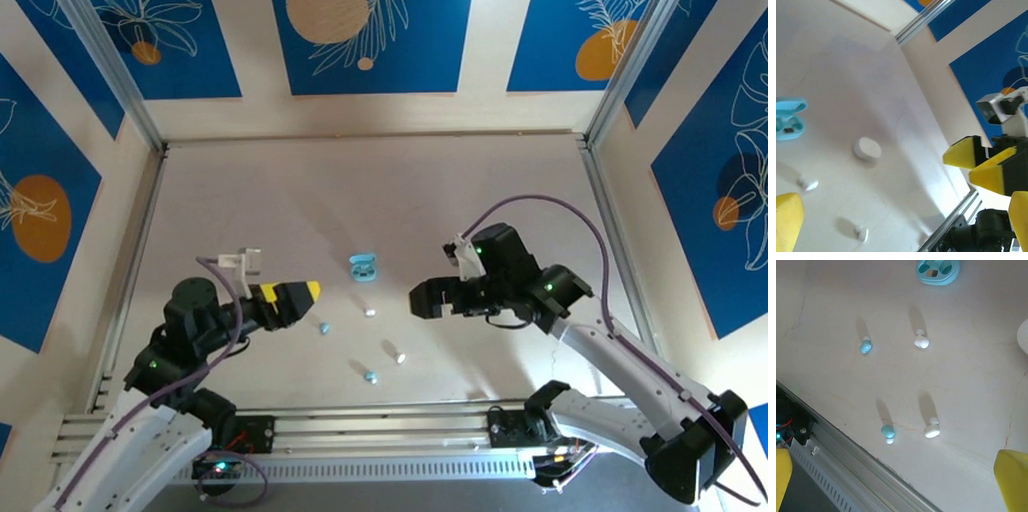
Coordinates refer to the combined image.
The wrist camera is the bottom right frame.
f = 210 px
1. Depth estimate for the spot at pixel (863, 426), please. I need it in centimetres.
Approx. 34.4 centimetres
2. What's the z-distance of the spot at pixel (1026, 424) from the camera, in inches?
Approx. 8.7 inches
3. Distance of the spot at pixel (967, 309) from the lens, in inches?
Approx. 10.1 inches
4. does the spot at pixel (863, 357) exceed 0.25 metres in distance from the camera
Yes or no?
Yes
